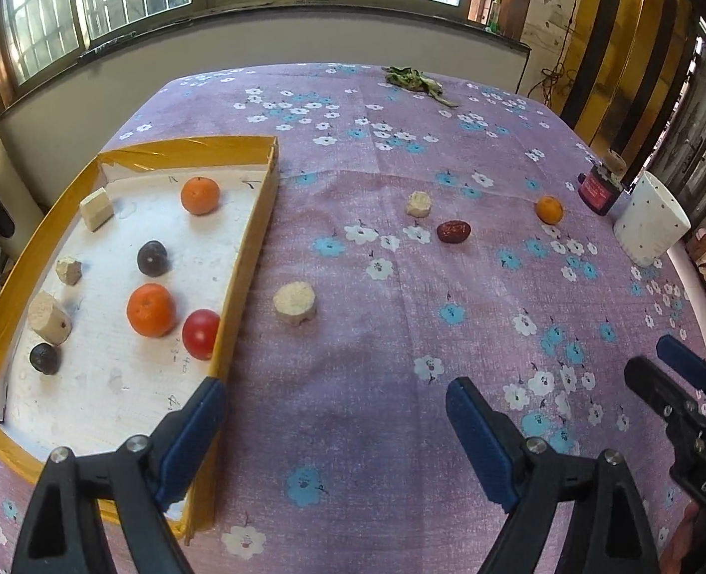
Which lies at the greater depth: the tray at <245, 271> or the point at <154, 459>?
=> The tray at <245, 271>.
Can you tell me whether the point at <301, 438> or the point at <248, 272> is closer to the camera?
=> The point at <301, 438>.
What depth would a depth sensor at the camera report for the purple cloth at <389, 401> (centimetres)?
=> Approx. 17.6 cm.
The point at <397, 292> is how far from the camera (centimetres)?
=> Approx. 22.0 cm.
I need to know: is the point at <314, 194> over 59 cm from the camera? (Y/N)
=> N.
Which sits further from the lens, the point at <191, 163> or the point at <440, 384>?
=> The point at <191, 163>.
